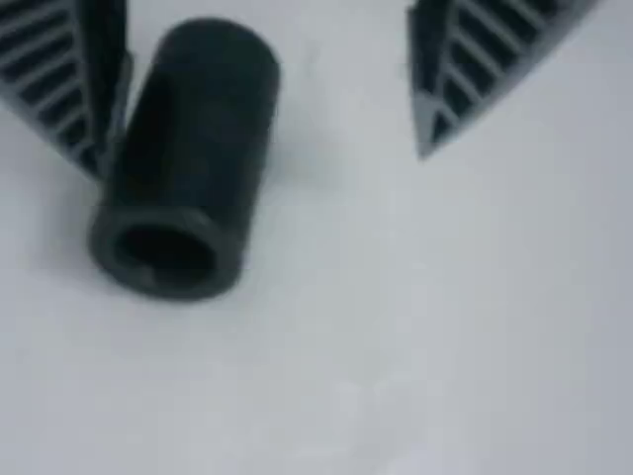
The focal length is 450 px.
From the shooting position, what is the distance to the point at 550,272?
14.0cm

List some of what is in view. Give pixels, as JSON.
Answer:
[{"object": "black sleeve", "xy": [183, 168]}]

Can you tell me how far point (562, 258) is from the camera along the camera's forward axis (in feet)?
0.46

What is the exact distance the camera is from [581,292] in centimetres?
14.0

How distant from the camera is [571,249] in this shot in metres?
0.14
